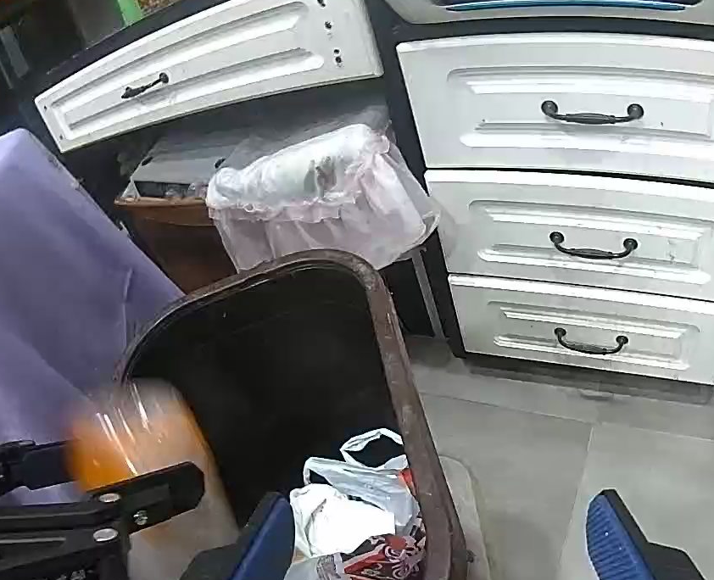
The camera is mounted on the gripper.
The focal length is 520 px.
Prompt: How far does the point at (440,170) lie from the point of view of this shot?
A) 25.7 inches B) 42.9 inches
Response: A

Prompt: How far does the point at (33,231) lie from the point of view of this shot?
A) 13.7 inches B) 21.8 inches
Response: A

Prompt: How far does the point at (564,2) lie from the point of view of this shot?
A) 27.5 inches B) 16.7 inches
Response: B

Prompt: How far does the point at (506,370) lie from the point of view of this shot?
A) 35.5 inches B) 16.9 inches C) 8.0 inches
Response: A

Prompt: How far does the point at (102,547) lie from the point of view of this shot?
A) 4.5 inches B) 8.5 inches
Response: A

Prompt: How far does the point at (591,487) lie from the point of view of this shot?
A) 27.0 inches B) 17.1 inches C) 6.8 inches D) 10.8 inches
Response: A

